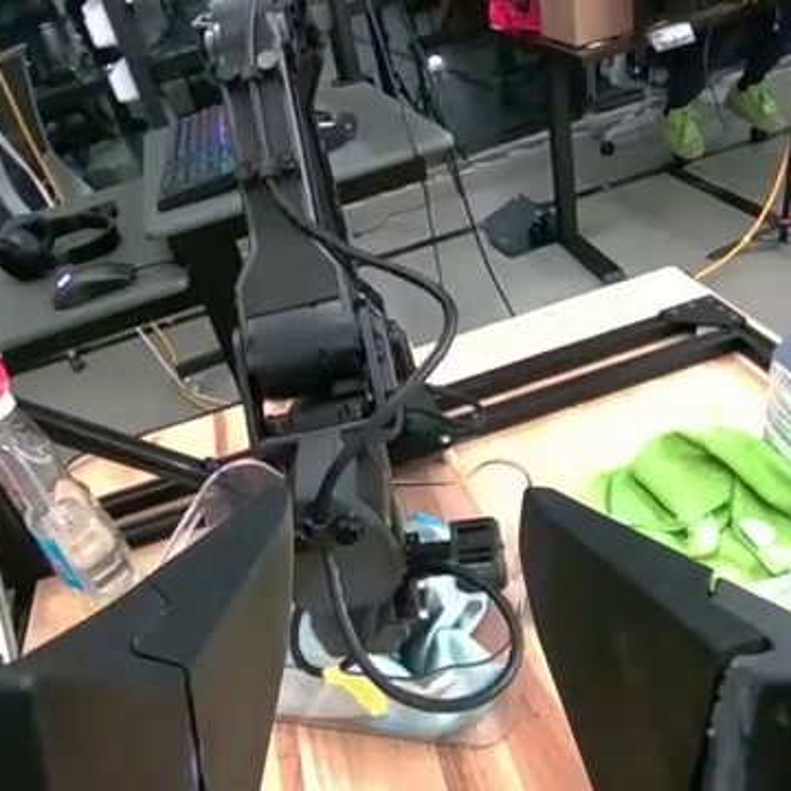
<question>Say whether the cloth near (440, 647) is left of the gripper. Answer yes or no.</question>
<answer>no</answer>
<question>Advance the TCP 13 cm along its approach direction: would it remain short of the cloth near (440, 647)? Answer yes or no.</question>
<answer>yes</answer>
<question>Based on the wrist camera, what up or down move of the end effector aligns it with the cloth near (440, 647), in cm?</question>
<answer>Nudge it 26.7 cm down.</answer>
